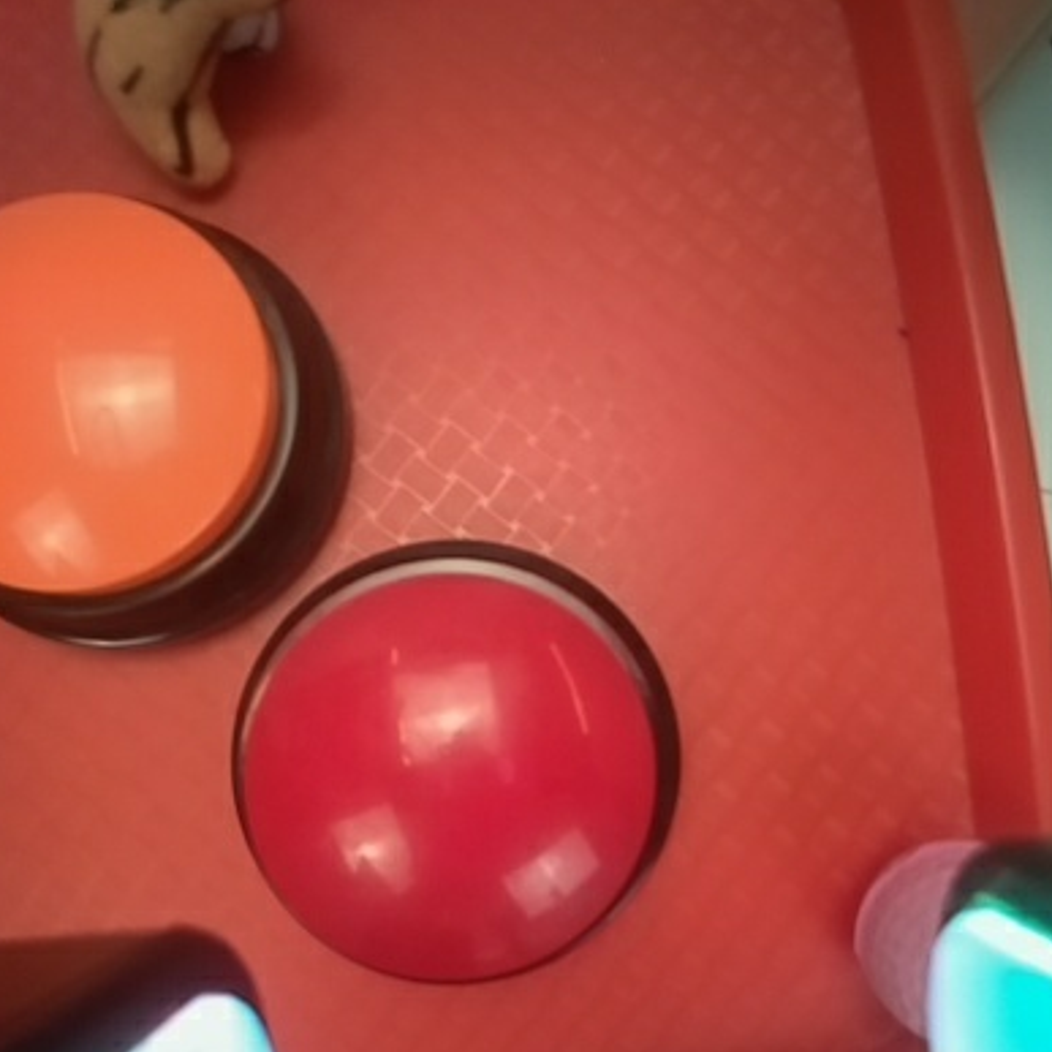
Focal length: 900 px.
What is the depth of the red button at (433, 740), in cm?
16.5
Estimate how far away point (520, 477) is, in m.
0.192
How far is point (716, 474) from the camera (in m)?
0.196
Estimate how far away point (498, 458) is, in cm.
19.2
